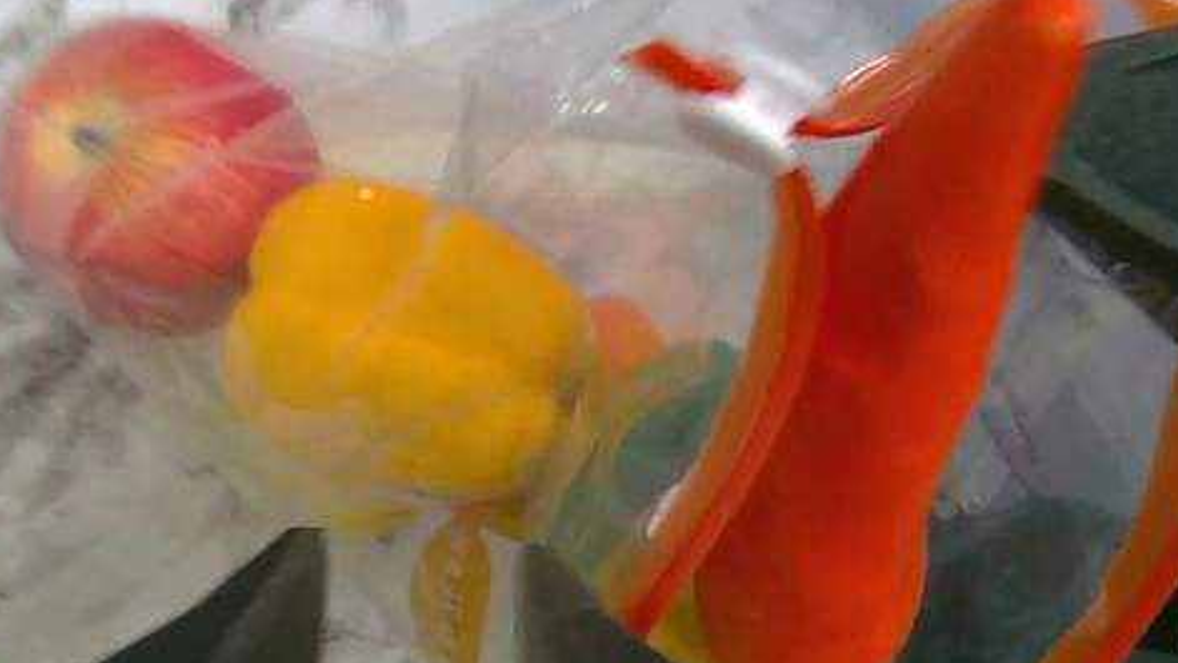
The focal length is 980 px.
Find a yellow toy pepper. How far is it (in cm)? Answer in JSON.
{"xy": [408, 351], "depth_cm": 21.0}
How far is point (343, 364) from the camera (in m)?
0.208
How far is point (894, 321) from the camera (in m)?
0.125
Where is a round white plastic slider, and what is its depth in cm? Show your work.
Location: (746, 121)
Edges: (728, 157), (777, 58)
Span in pixels = √((777 - 728)² + (157 - 58)²) = 110 px
True span ≈ 1.3 cm
Depth = focal length · true span / span in pixels = 980 · 1.3 / 110 = 11.6 cm
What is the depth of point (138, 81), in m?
0.225
